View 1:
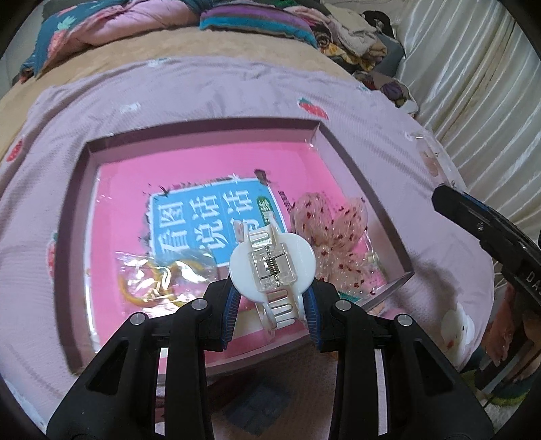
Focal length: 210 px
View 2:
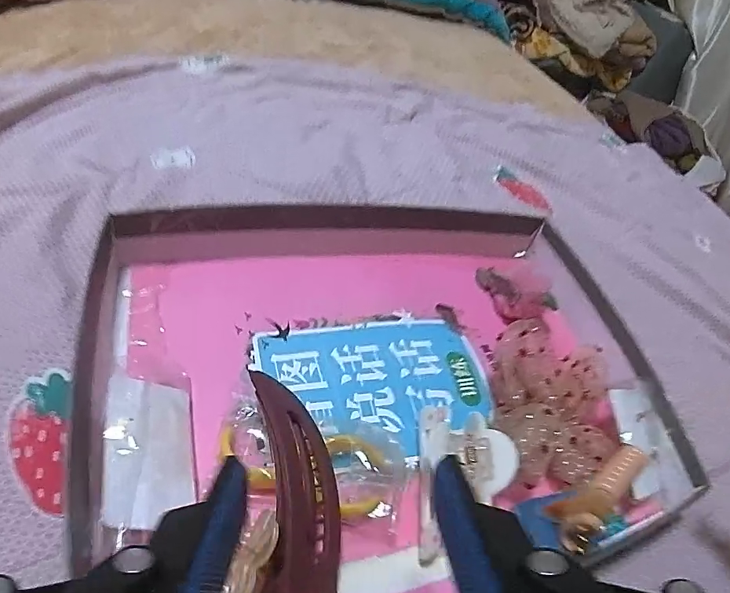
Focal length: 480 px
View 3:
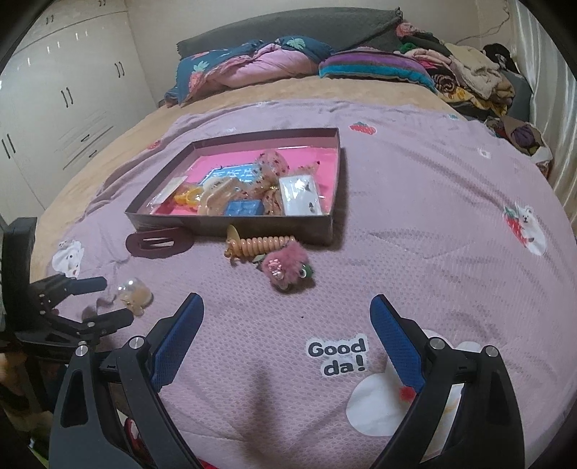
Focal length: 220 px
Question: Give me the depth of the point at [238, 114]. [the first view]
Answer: Depth: 274 mm.

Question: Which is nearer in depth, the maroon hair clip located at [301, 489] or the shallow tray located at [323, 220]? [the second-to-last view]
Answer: I'd say the maroon hair clip.

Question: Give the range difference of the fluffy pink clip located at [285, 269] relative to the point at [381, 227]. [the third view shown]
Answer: Estimated -39 mm.

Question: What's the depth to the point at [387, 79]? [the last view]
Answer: It's 835 mm away.

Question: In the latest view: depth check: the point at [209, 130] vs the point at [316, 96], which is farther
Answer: That would be the point at [316, 96].

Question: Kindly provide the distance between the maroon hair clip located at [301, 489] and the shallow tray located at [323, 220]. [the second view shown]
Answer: Roughly 176 mm.

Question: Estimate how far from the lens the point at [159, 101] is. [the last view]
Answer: I'd say 1916 mm.

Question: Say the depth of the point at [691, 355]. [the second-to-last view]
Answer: The camera is 336 mm from the point at [691, 355].

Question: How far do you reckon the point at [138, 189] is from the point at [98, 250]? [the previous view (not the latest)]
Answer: My estimate is 96 mm.

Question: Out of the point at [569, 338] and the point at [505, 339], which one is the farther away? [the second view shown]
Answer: It would be the point at [569, 338].

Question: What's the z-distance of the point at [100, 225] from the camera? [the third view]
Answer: Its depth is about 330 mm.

